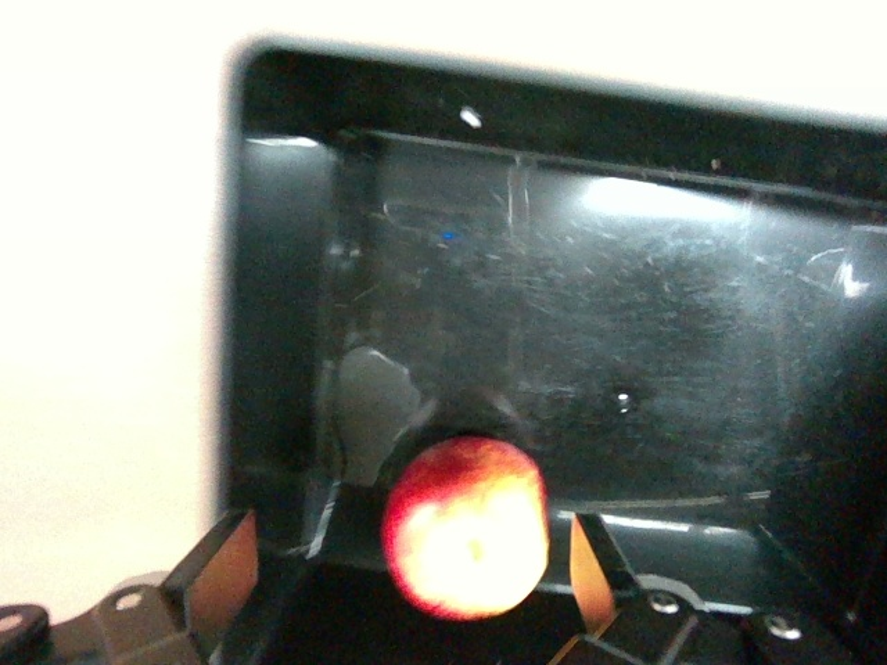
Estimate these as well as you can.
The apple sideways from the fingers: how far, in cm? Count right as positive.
+1.7

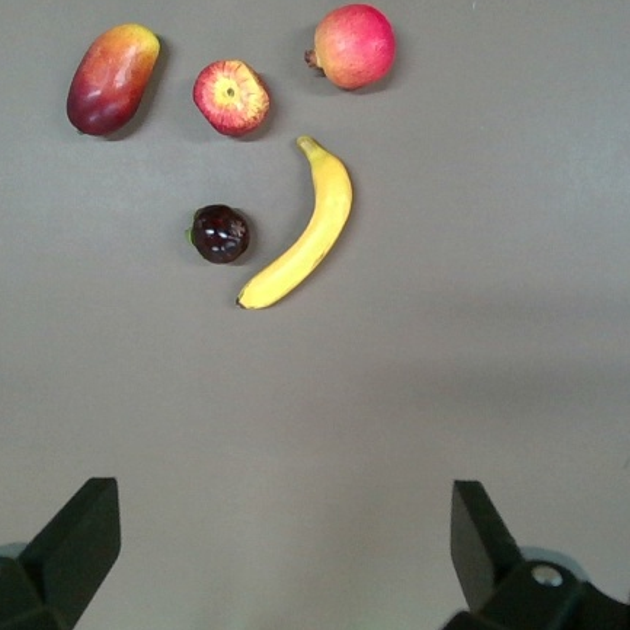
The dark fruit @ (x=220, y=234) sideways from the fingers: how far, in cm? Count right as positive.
-9.0

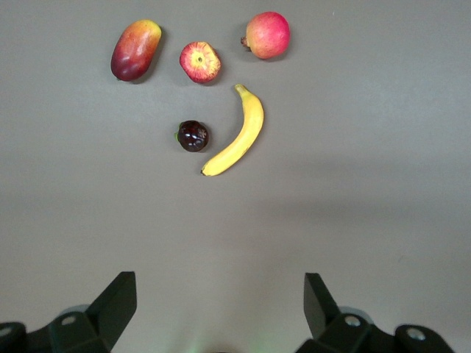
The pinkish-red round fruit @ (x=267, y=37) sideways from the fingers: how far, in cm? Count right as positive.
+6.0

